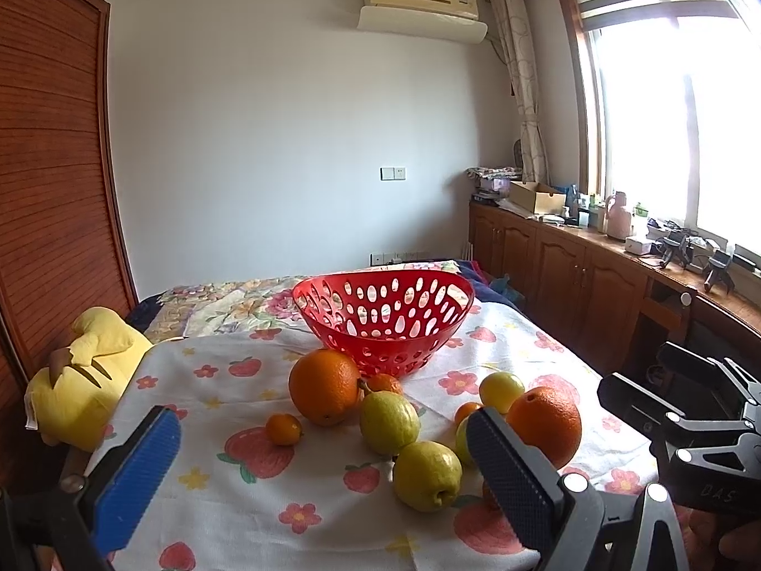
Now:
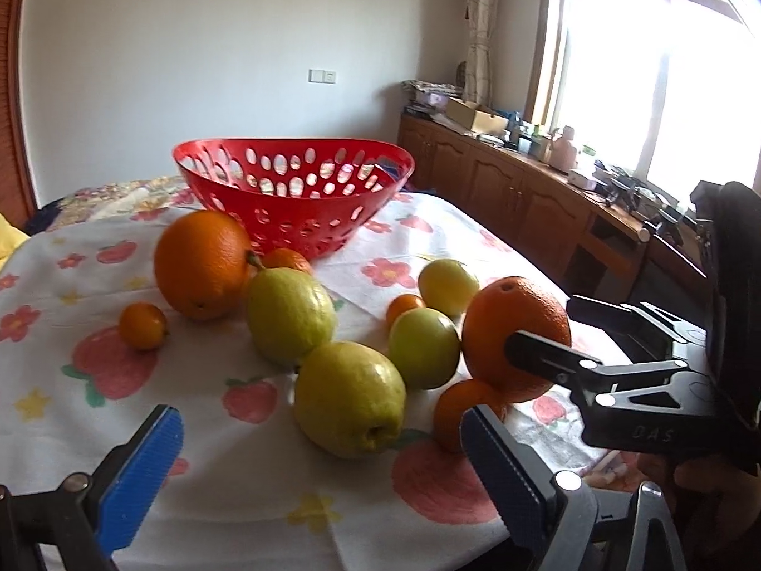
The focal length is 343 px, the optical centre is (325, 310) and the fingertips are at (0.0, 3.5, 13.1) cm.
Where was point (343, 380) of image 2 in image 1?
[423, 464]
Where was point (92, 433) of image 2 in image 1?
[249, 499]
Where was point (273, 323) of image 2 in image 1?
[380, 431]
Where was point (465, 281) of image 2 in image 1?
[513, 389]
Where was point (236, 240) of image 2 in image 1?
[351, 372]
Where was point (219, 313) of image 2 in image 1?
[338, 420]
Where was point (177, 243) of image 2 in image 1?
[309, 375]
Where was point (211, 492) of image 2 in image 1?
[335, 534]
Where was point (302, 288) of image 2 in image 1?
[397, 406]
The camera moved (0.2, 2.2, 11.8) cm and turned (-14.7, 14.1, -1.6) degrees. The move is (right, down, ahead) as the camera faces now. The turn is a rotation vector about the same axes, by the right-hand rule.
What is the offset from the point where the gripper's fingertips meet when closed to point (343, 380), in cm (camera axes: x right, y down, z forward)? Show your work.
Same point in image 1: (423, 464)
Lens distortion: too large to triangulate
Estimated depth ≈ 15.3 cm
Right of the camera = (x - centre x) · depth / focal length = (343 - 325) · 15.3 / 343 = 0.8 cm
Down from the camera = (y - centre y) · depth / focal length = (380 - 310) · 15.3 / 343 = 3.1 cm
Offset = (right, down, depth) - fingertips = (0.8, 3.1, 15.3) - (0.0, 3.5, 13.1) = (0.8, -0.4, 2.2) cm
Is that point where the fingertips would close? no
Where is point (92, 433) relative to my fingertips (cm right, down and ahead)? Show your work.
Same point in image 1: (249, 499)
Lens distortion: too large to triangulate
Estimated depth ≈ 17.3 cm
Right of the camera ≈ -15.0 cm
Down from the camera ≈ 7.9 cm
Offset = (right, down, depth) - fingertips = (-15.0, 7.9, 17.3) - (0.0, 3.5, 13.1) = (-15.0, 4.4, 4.2) cm
Is that point where the fingertips would close? no
